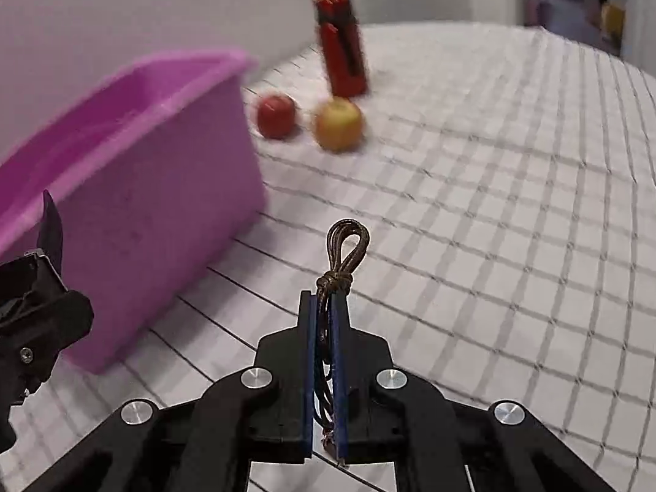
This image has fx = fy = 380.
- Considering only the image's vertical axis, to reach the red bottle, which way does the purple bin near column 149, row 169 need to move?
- Up.
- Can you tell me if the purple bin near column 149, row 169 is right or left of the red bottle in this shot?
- Left.
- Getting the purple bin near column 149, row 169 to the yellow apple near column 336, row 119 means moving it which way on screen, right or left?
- Right.
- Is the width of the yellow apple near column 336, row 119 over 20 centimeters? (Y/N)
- N.
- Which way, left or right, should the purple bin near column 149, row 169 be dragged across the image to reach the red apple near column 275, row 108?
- Right.
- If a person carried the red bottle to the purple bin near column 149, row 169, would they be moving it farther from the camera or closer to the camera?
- Closer.
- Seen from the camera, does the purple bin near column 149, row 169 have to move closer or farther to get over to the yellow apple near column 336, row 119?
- Farther.
